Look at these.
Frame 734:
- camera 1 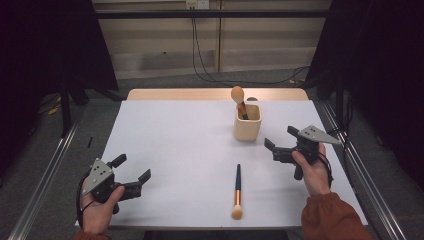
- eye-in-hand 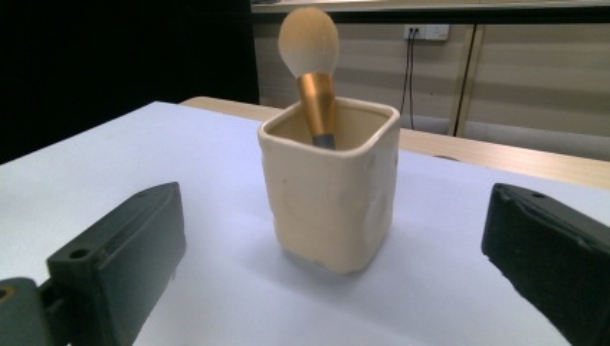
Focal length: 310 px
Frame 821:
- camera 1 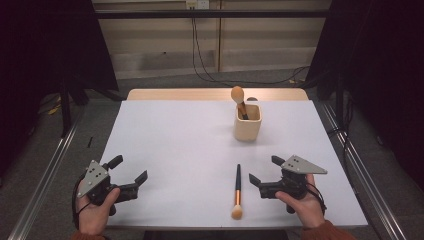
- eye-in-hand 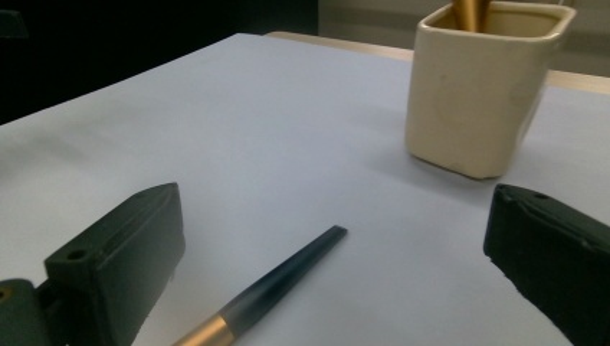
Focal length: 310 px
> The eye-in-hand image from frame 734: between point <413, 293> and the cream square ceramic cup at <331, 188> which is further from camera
point <413, 293>
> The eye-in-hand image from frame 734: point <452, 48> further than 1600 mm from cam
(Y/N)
N
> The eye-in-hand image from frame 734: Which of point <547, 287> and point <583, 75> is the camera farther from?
point <583, 75>
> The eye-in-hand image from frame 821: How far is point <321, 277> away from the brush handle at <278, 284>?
29 mm
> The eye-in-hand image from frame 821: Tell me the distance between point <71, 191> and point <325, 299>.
257 mm
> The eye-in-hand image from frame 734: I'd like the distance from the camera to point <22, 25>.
962 mm
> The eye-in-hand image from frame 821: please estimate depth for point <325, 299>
183 mm
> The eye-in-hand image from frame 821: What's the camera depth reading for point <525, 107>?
199 mm
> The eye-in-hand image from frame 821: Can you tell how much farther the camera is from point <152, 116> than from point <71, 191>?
102 mm
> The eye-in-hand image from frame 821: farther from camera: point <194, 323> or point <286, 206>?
point <286, 206>
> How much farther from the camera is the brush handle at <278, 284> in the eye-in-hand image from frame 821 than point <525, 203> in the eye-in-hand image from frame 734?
108 mm
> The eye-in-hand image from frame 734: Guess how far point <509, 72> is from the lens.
1213 mm
